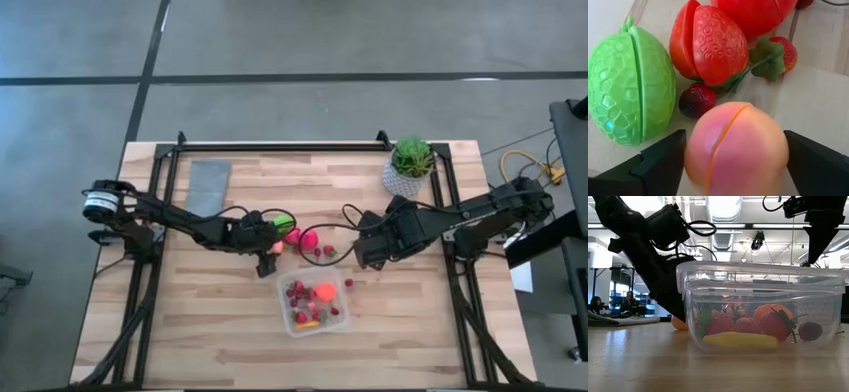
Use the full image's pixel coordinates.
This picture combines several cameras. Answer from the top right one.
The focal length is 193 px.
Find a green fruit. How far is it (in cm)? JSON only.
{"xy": [630, 90], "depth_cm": 9.3}
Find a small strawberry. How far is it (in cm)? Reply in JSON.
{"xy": [781, 54], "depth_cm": 11.8}
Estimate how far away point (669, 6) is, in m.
0.157
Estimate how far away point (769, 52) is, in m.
0.120
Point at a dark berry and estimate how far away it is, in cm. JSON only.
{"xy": [696, 100], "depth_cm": 11.1}
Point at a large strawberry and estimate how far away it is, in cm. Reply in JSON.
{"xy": [712, 46], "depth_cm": 10.3}
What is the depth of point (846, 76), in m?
0.133
